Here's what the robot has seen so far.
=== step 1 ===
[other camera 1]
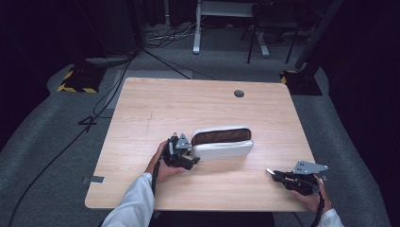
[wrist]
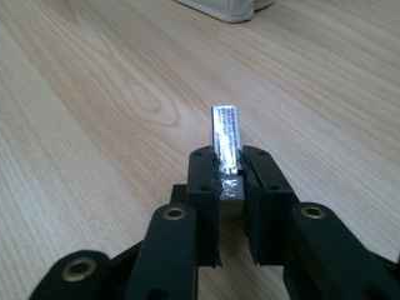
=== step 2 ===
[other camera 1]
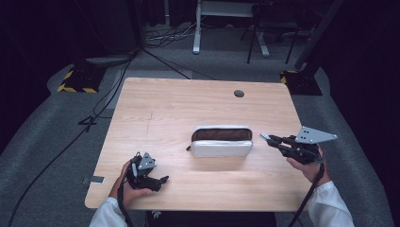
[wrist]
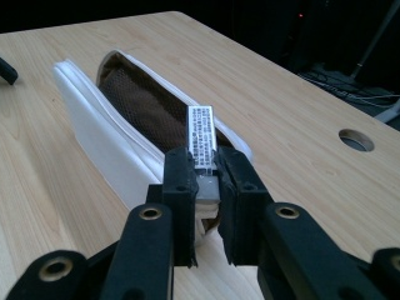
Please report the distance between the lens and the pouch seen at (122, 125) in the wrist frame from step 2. The estimated depth of the pouch seen at (122, 125) in the wrist frame from step 2 from the camera is 0.192 m.
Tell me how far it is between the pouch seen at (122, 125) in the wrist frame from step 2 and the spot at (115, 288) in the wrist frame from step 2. The distance of the pouch seen at (122, 125) in the wrist frame from step 2 from the spot at (115, 288) in the wrist frame from step 2 is about 0.157 m.
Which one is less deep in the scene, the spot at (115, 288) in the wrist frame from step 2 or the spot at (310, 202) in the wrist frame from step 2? Between the spot at (115, 288) in the wrist frame from step 2 and the spot at (310, 202) in the wrist frame from step 2, the one more in the foreground is the spot at (115, 288) in the wrist frame from step 2.
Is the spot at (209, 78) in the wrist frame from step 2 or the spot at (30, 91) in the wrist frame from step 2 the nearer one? Of the spot at (209, 78) in the wrist frame from step 2 and the spot at (30, 91) in the wrist frame from step 2, the shallower in depth is the spot at (30, 91) in the wrist frame from step 2.
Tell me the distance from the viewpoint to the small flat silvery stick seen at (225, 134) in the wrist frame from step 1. The small flat silvery stick seen at (225, 134) in the wrist frame from step 1 has a depth from the camera of 0.094 m.
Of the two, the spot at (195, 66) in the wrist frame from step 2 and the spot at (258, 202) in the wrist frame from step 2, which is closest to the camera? Comparing the spot at (195, 66) in the wrist frame from step 2 and the spot at (258, 202) in the wrist frame from step 2, the smaller distance from the camera belongs to the spot at (258, 202) in the wrist frame from step 2.
